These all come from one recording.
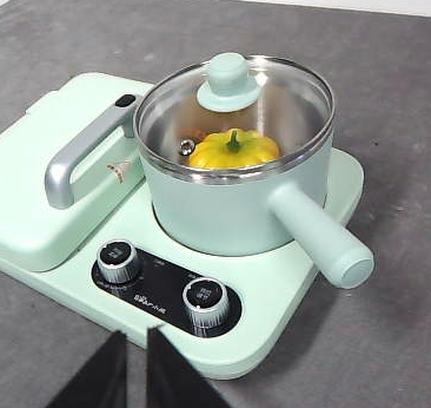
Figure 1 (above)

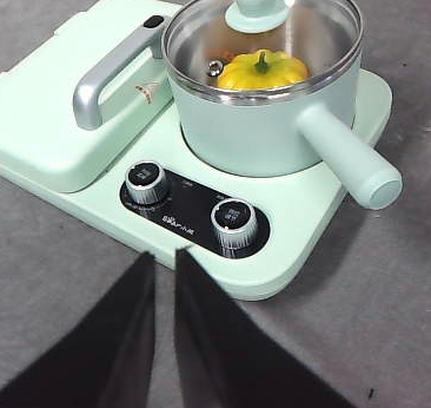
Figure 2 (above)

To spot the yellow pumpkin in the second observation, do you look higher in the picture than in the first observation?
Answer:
Yes
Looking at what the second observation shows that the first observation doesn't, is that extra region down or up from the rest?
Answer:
Down
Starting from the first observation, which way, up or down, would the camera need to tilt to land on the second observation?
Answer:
Down
